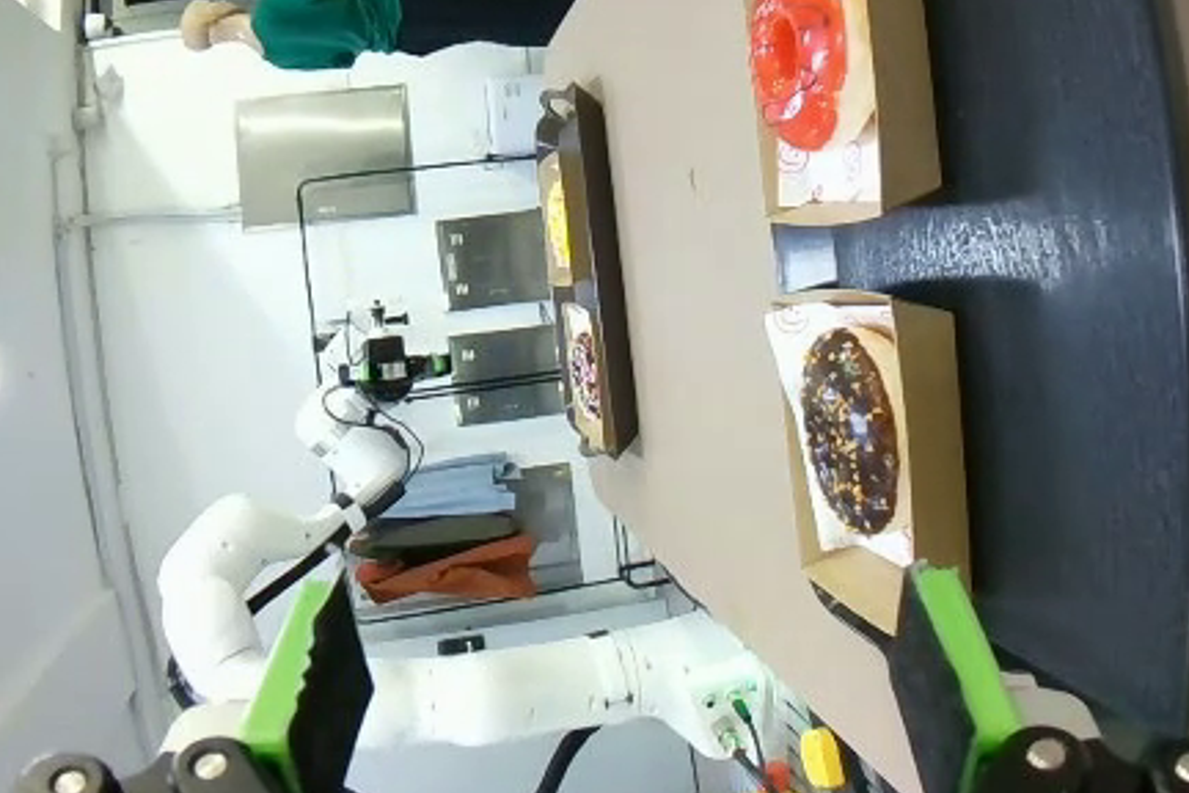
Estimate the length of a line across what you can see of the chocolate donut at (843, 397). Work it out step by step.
Real size ≈ 9.1 cm
Opposite edges: (835, 332), (864, 533)
Size in the image = √((864 − 835)² + (533 − 332)²) = 203 px
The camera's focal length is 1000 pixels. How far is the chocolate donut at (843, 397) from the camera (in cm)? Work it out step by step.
Depth = focal length × real size / size in the image = 1000 × 9.1 / 203 = 44.8 cm
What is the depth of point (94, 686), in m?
3.57
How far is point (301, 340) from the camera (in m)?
4.49
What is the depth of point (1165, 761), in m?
0.09
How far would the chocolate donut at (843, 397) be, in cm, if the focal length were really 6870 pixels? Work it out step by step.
Depth = focal length × real size / size in the image = 6870 × 9.1 / 203 = 308.0 cm
